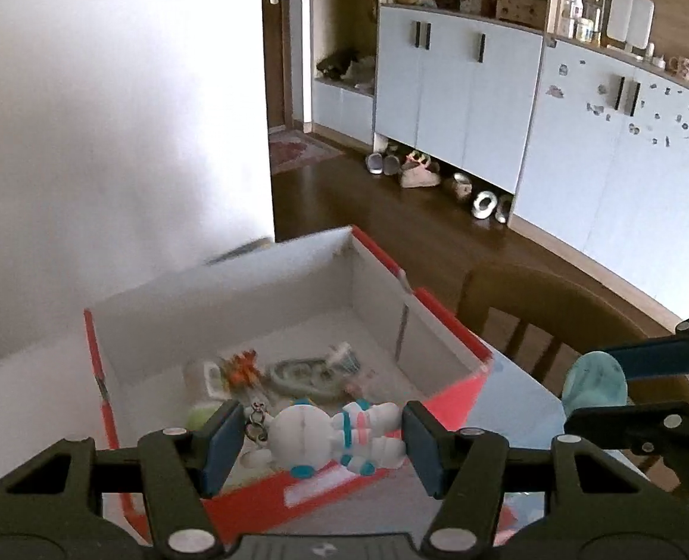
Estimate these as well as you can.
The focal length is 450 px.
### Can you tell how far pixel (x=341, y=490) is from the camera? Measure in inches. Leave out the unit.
12.0

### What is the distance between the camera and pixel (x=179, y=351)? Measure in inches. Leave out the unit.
16.0

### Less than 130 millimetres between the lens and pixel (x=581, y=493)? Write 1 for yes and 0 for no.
1

